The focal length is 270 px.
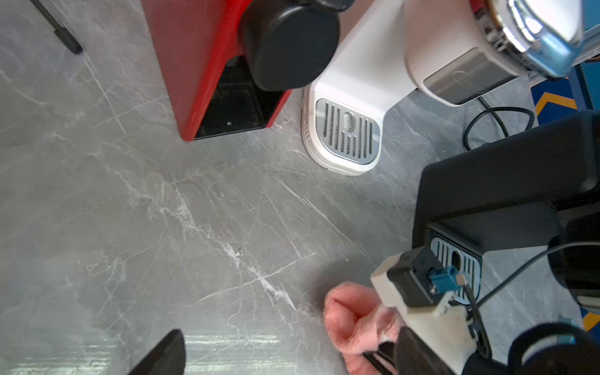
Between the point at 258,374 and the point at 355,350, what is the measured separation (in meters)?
0.10

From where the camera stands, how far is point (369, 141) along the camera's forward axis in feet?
1.21

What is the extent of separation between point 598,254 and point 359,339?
0.748ft

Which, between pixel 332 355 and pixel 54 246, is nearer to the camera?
pixel 54 246

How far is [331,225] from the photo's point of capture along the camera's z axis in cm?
33.4

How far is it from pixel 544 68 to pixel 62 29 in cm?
37.8

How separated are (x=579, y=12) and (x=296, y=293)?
30.8 cm

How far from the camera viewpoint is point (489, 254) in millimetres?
461

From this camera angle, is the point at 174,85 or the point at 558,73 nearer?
the point at 558,73

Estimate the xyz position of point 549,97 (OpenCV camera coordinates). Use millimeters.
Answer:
(669, -226, 741)

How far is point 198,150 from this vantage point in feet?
0.93

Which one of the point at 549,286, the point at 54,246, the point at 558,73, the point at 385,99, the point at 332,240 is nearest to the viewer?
the point at 558,73

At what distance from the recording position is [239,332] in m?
0.26

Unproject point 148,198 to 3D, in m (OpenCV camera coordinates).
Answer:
(-0.144, 0.010, 0.251)

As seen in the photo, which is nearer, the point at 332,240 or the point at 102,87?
the point at 102,87

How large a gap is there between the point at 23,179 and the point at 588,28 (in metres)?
1.08

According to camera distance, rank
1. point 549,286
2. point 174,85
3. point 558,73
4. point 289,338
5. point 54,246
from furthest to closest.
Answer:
point 549,286 → point 289,338 → point 174,85 → point 54,246 → point 558,73

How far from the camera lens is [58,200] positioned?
0.719 feet

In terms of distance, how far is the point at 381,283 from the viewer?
0.22 meters

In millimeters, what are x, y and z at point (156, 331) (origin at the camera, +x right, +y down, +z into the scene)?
(-125, 118, 229)

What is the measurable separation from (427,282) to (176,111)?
27.0 centimetres

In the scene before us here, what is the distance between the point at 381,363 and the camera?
247 millimetres

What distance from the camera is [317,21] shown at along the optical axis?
0.483 feet
